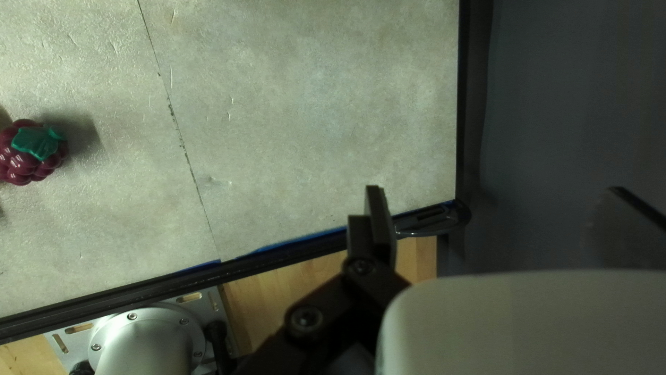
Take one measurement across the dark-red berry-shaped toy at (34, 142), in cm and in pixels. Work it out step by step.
Real size ≈ 5.1 cm
Endpoints: (34, 121), (34, 181)
Size in pixels = 181 − 121 = 60 px
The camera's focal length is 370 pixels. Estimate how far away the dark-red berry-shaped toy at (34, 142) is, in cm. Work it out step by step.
Depth = focal length × real size ÷ size in pixels = 370 × 5.1 ÷ 60 = 31.4 cm
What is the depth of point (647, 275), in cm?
8.1
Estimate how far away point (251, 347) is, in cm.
50.1
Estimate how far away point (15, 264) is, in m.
0.369
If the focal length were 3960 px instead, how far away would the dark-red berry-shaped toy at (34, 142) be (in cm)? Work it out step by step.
Depth = focal length × real size ÷ size in pixels = 3960 × 5.1 ÷ 60 = 336.6 cm
